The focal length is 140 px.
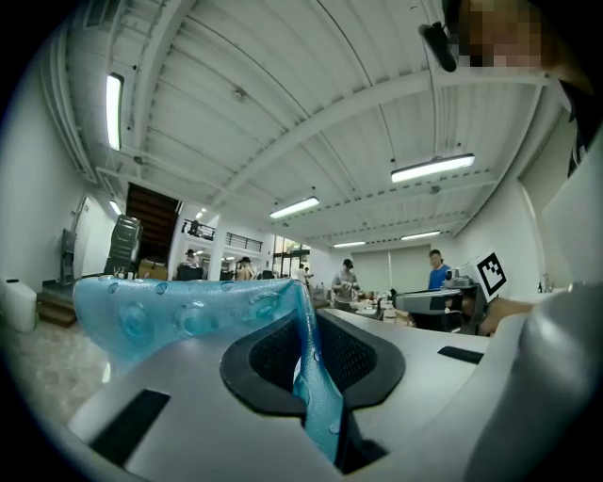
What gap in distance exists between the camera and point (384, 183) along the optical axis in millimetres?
2275

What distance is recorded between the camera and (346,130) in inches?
55.71

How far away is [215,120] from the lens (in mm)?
1220

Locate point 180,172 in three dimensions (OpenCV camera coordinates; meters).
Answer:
(-2.293, -1.249, 1.983)

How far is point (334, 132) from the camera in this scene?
1459mm

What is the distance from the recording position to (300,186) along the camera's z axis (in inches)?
101.13

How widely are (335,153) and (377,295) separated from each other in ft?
18.162

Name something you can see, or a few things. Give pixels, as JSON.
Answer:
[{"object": "mat", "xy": [178, 316]}]

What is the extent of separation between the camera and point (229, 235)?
20.670 feet

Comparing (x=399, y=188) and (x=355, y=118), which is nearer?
(x=355, y=118)

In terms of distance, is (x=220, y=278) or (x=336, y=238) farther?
(x=336, y=238)

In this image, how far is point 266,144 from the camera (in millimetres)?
1667

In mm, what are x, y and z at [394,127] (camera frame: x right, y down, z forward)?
(1058, -1340, 1257)

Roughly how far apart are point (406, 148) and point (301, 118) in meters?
1.444

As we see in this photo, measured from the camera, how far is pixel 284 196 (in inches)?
112.91

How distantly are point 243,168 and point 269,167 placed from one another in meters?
0.438

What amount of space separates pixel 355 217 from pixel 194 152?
3761 millimetres

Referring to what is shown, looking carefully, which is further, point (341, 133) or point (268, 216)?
point (268, 216)
